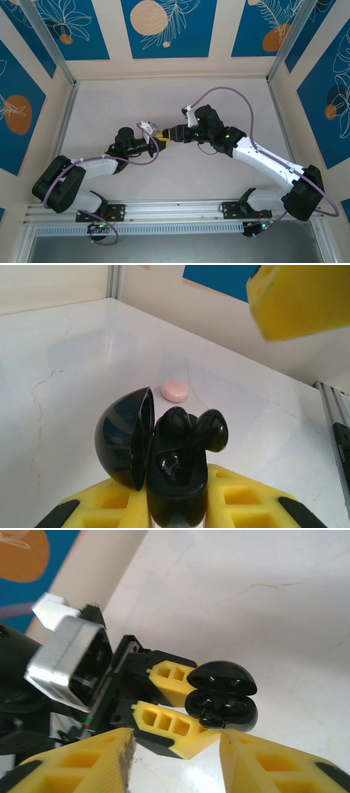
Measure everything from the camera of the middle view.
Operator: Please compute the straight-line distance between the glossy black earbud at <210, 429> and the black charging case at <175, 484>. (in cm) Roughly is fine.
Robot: About 2 cm.
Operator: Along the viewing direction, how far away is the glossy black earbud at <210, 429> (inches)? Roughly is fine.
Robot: Its depth is about 3 in.
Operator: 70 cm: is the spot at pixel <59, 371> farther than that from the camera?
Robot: No.
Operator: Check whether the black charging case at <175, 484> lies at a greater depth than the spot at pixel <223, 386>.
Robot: No.
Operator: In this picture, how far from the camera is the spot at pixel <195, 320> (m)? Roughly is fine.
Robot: 0.70 m, roughly.
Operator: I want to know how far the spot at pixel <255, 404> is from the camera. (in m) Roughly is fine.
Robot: Looks like 0.44 m.
